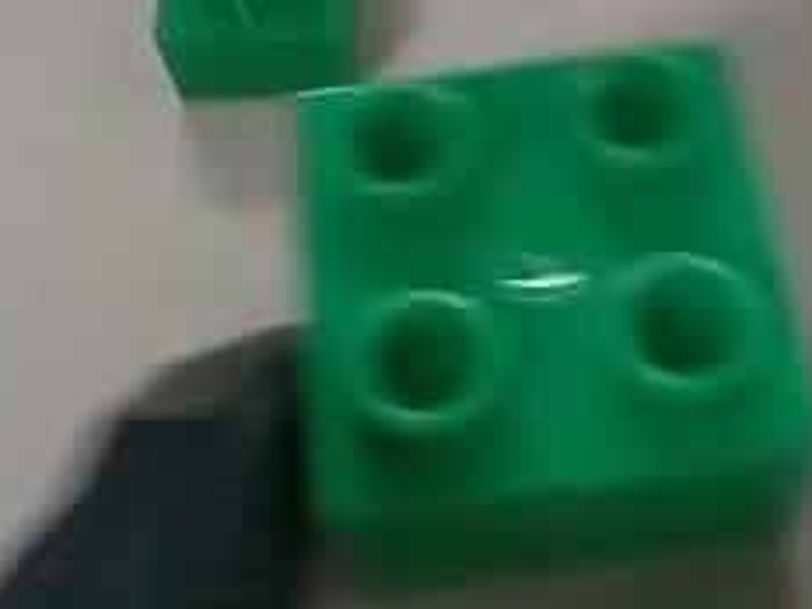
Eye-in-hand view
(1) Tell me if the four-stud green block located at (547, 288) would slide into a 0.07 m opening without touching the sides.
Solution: Yes
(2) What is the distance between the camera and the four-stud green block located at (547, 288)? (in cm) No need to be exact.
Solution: 9
